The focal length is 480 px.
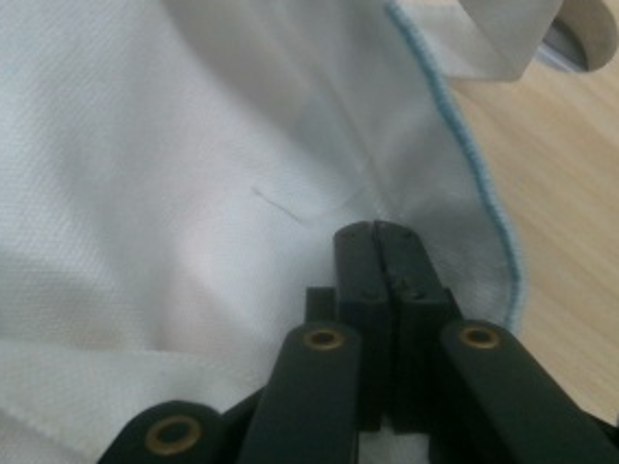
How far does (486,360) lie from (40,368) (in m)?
0.077

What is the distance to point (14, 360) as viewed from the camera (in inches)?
3.43

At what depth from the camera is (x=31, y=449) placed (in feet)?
0.286

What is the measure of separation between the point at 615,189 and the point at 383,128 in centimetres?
9.3

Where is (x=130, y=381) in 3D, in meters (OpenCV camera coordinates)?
(-0.034, 0.029, 0.092)

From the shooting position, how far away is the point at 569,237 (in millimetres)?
148

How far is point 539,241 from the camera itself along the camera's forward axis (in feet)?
0.479

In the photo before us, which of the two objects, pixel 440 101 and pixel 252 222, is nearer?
pixel 440 101

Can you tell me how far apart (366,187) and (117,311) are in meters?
0.069

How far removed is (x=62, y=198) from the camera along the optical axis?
0.094 m

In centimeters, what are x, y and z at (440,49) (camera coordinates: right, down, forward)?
(4.4, -6.1, 15.6)

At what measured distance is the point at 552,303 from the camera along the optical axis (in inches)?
5.51

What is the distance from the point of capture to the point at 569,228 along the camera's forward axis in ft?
0.488

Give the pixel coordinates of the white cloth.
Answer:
(136, 165)

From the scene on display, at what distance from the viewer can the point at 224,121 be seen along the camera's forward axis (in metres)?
0.139

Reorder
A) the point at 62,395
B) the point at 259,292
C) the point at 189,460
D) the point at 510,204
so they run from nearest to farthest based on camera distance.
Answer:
1. the point at 189,460
2. the point at 62,395
3. the point at 259,292
4. the point at 510,204

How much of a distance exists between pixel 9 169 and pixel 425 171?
84 millimetres

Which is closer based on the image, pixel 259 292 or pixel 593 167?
pixel 259 292
